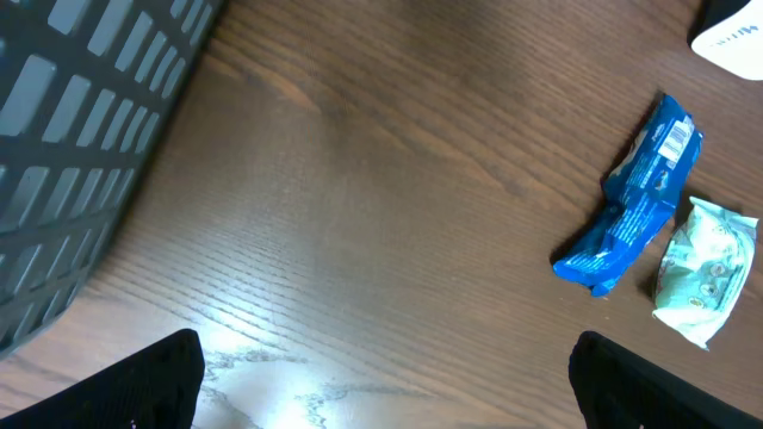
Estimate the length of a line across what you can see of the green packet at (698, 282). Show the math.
True size ≈ 11.3 cm
Edges: (677, 330), (730, 211)
Size in the image = √((730 − 677)² + (330 − 211)²) = 130 px
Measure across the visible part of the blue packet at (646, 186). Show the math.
True size ≈ 16.1 cm
Edges: (579, 283), (692, 120)
Size in the image = √((692 − 579)² + (283 − 120)²) = 198 px
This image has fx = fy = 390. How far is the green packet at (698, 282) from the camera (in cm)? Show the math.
Depth = focal length × true size / size in the image = 390 × 11.3 / 130 = 33.9 cm
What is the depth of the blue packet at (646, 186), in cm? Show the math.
Depth = focal length × true size / size in the image = 390 × 16.1 / 198 = 31.7 cm
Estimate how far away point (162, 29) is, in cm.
20.6
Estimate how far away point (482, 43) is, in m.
0.308
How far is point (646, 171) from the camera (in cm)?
30.2
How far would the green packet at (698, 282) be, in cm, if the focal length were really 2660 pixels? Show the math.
Depth = focal length × true size / size in the image = 2660 × 11.3 / 130 = 231.2 cm
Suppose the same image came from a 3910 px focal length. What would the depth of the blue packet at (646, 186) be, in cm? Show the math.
Depth = focal length × true size / size in the image = 3910 × 16.1 / 198 = 317.9 cm
